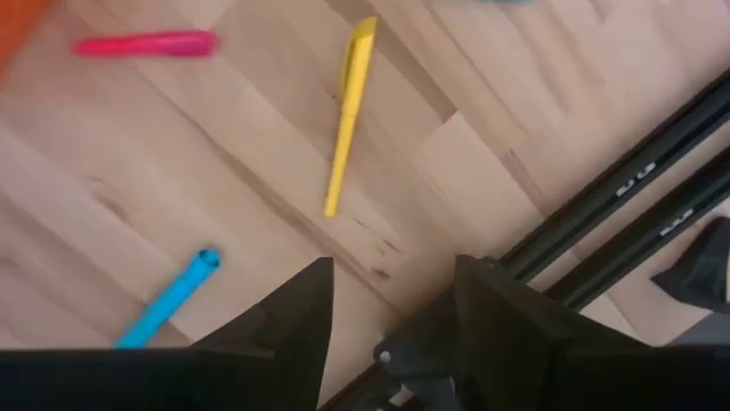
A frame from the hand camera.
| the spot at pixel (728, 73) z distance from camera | 27.2 centimeters |
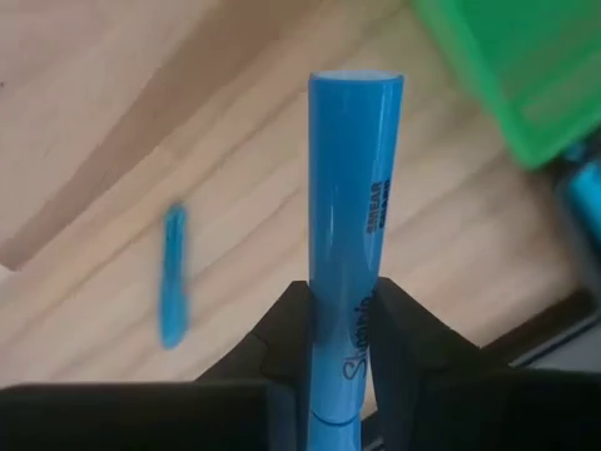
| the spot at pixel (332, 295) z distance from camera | 9.3 centimeters |
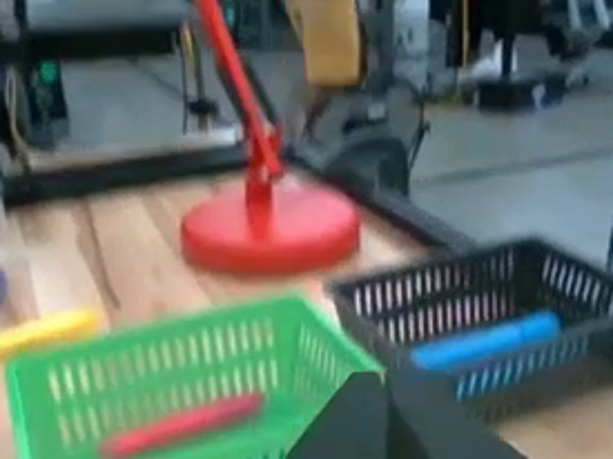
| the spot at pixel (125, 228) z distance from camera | 65.5 centimeters |
